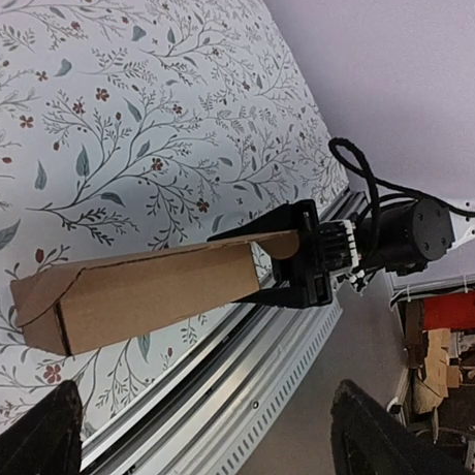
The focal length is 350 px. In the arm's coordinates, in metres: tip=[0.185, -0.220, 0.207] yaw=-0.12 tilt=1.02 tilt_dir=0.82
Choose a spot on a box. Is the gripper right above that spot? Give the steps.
Box: at (77, 307)
Spot straight below the gripper: (20, 351)
Error right in the picture ≈ 0.009 m
Error up in the picture ≈ 0.034 m
Picture right, in the arm's axes = (cos(yaw), sin(yaw)) = (cos(-0.12), sin(-0.12)) = (0.993, -0.120)
Picture up, in the arm's axes = (-sin(yaw), cos(yaw)) = (0.120, 0.993)
Move = error right · picture right + error up · picture up = 0.009 · (0.993, -0.120) + 0.034 · (0.120, 0.993) = (0.013, 0.033) m
Goal = tip + move = (0.185, -0.220) + (0.013, 0.033) = (0.198, -0.187) m
Length of the move = √(0.013² + 0.033²) = 0.035 m
Lined up (within 0.02 m)? 0.035 ≥ 0.02, so no
